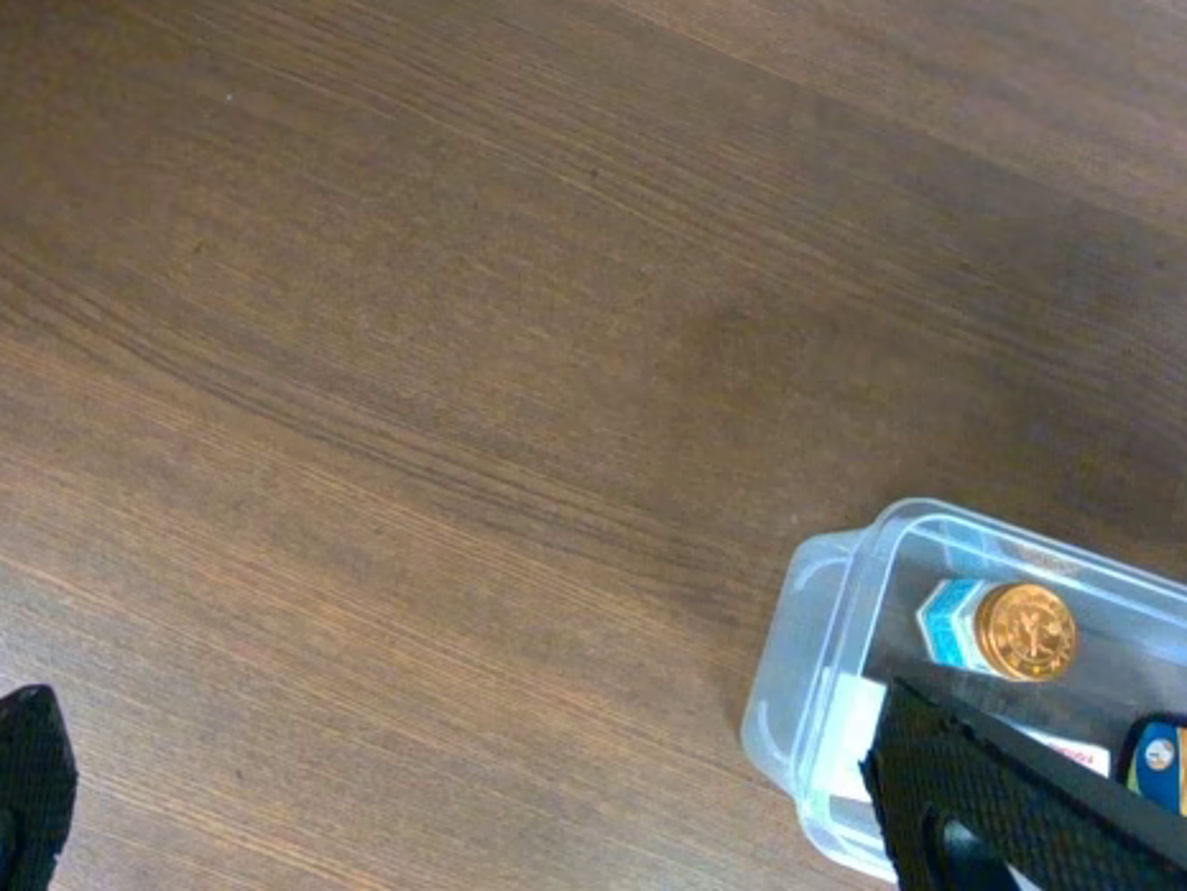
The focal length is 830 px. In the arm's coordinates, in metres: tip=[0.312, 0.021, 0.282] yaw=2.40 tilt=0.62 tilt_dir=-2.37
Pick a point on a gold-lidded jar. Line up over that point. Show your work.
Gold-lidded jar: at (1024, 619)
Where the gripper would land: (448, 606)
Error right in the picture ≈ 0.237 m
Error up in the picture ≈ -0.001 m
Picture right, in the arm's axes = (cos(yaw), sin(yaw)) = (cos(2.40), sin(2.40)) = (-0.737, 0.675)
Picture up, in the arm's axes = (-sin(yaw), cos(yaw)) = (-0.675, -0.737)
Move = error right · picture right + error up · picture up = 0.237 · (-0.737, 0.675) + (-0.001) · (-0.675, -0.737) = (-0.174, 0.161) m
Goal = tip + move = (0.312, 0.021) + (-0.174, 0.161) = (0.138, 0.182) m
Distance to move = √((-0.174)² + 0.161²) = 0.237 m
Lined up before the move (within 0.02 m)? 0.237 ≥ 0.02, so no
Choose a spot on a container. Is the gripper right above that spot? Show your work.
Container: at (1155, 644)
Where the gripper would land: (448, 606)
Error right in the picture ≈ 0.340 m
Error up in the picture ≈ -0.016 m
Picture right, in the arm's axes = (cos(yaw), sin(yaw)) = (cos(2.40), sin(2.40)) = (-0.737, 0.675)
Picture up, in the arm's axes = (-sin(yaw), cos(yaw)) = (-0.675, -0.737)
Move = error right · picture right + error up · picture up = 0.340 · (-0.737, 0.675) + (-0.016) · (-0.675, -0.737) = (-0.240, 0.241) m
Goal = tip + move = (0.312, 0.021) + (-0.240, 0.241) = (0.072, 0.262) m
Distance to move = √((-0.240)² + 0.241²) = 0.340 m
Lined up (within 0.02 m)? 0.340 ≥ 0.02, so no
